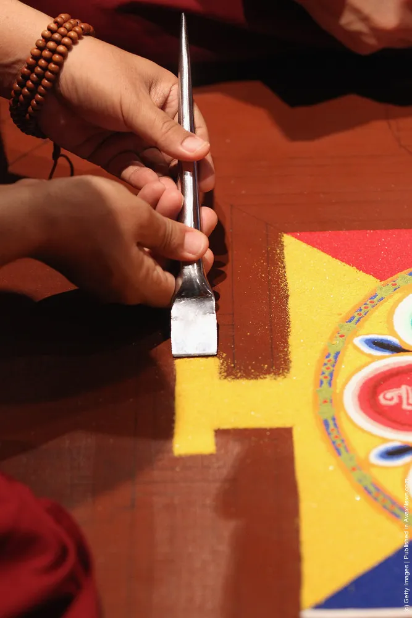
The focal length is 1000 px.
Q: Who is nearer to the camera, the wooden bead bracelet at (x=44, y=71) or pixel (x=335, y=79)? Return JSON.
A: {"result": "wooden bead bracelet at (x=44, y=71)"}
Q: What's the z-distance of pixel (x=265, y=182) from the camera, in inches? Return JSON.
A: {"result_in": 26.7}
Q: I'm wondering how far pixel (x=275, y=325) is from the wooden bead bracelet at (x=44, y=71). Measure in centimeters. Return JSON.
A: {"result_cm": 21.8}
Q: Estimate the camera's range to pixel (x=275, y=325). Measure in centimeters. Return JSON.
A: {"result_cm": 60.1}
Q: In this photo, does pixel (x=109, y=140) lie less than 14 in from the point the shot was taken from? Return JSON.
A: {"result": false}
